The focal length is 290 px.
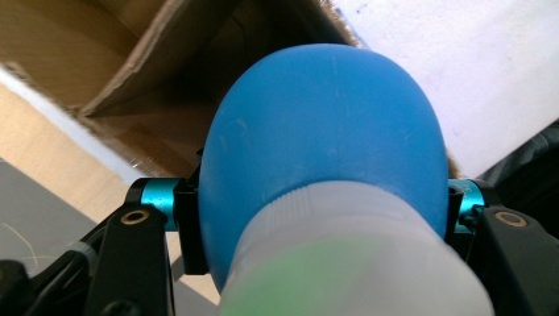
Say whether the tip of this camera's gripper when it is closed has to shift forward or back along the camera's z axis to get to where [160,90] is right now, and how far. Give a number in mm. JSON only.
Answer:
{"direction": "forward", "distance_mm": 67}

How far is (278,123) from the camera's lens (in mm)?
83

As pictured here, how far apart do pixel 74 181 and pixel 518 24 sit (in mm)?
458

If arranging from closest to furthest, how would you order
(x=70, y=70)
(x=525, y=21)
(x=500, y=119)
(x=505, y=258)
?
1. (x=505, y=258)
2. (x=70, y=70)
3. (x=525, y=21)
4. (x=500, y=119)

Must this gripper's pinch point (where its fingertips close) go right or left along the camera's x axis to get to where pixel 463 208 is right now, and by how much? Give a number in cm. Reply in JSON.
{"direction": "right", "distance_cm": 5.3}

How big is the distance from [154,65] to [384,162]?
103mm

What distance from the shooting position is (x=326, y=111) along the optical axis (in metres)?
0.082

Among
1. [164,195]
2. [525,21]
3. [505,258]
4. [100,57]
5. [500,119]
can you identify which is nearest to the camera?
[505,258]

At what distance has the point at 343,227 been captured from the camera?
0.061 m

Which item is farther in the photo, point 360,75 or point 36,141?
point 36,141

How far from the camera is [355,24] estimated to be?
0.820 feet

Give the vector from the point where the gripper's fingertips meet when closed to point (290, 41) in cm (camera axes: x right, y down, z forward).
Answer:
(0.0, -11.0, 13.6)

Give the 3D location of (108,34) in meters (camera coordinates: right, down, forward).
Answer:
(-0.118, -0.086, 0.197)

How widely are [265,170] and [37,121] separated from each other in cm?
30.9

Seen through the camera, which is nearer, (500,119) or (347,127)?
(347,127)

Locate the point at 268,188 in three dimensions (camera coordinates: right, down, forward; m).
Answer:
(-0.003, 0.009, 0.081)

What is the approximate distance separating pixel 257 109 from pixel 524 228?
0.082 meters

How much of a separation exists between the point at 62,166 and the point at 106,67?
203 millimetres

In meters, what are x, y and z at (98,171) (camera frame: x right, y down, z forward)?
(-0.192, 0.014, 0.300)

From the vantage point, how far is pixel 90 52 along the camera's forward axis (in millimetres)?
156

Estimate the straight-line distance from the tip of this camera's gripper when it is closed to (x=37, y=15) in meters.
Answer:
0.158

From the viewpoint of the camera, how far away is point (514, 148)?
29.8 centimetres

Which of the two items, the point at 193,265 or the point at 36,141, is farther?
the point at 36,141

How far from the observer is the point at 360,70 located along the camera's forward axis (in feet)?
0.285

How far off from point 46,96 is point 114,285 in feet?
0.276

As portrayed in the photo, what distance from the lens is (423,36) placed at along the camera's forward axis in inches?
10.04

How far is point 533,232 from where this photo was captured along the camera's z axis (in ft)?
0.255
